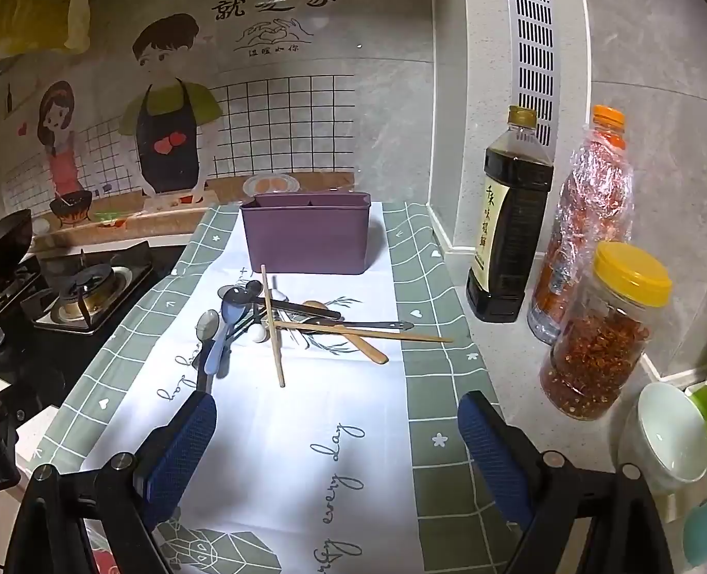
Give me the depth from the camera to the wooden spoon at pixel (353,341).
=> ~35 cm
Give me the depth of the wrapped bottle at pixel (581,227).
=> ~26 cm
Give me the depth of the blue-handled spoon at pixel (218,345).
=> ~32 cm
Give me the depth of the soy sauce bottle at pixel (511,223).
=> ~31 cm
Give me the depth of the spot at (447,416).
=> ~26 cm
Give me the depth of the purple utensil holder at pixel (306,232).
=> ~44 cm
